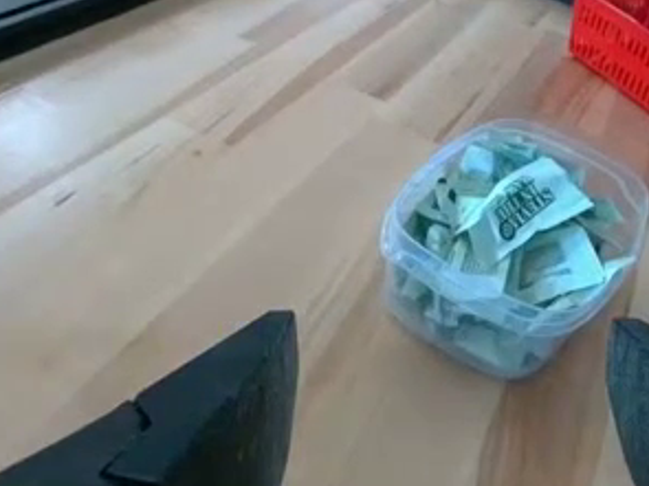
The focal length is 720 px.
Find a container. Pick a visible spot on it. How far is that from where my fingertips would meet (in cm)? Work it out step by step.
Where the fingertips would meet: pixel (465, 355), depth: about 11.0 cm
Container: pixel (529, 330), depth: about 28.1 cm
Ahead = object depth - fingertip depth = 28.1 - 11.0 = 17.1 cm
Right of the fingertips: about 4.1 cm
Down from the fingertips: about 2.0 cm
Straight-line distance = sqrt(ahead^2 + right^2 + down^2) = sqrt(17.1^2 + 4.1^2 + 2.0^2) = 17.7 cm
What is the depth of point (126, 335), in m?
0.274
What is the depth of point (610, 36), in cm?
56.2
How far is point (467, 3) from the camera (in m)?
0.642
